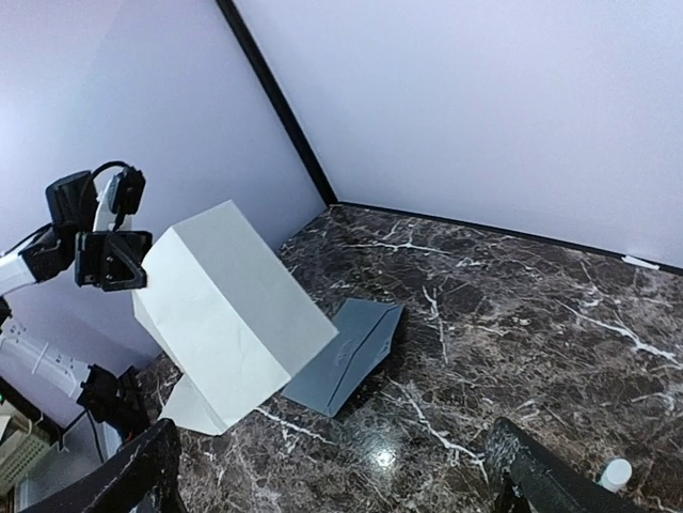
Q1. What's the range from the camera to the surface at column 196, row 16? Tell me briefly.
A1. Roughly 73.2 cm from the viewpoint.

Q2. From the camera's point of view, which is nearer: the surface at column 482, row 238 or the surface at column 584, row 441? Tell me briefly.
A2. The surface at column 584, row 441, it seems.

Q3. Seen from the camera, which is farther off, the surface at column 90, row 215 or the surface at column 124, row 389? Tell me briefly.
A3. The surface at column 124, row 389 is further away.

